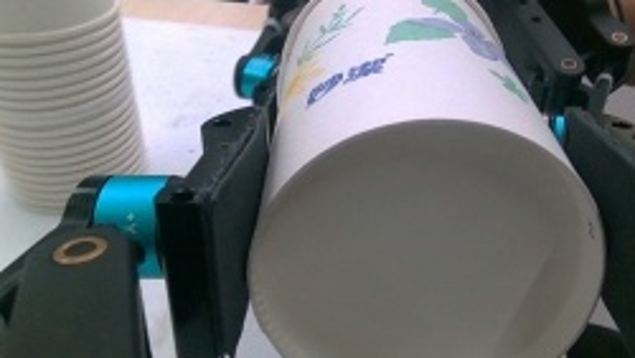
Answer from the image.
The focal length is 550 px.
Prompt: Estimate depth: the cup at pixel (425, 206).
Response: 3.1 in

Prompt: Less than 4 in between the lens and point (194, 222)? Yes or no?
Response: Yes

Prompt: What's the distance from my viewpoint to point (100, 52)?
Response: 10.5 in

Prompt: Can you tell me whether point (334, 41) or point (107, 92) is closer to the camera?
Response: Point (334, 41)

Prompt: Judging from the image, how far is point (334, 41) from the cup at pixel (425, 206)?
Response: 1.9 in

Prompt: Depth check: which is nearer the camera, point (588, 184) or point (16, 21)?
Response: Point (588, 184)

Prompt: camera to point (415, 100) distance pls
Response: 3.1 in

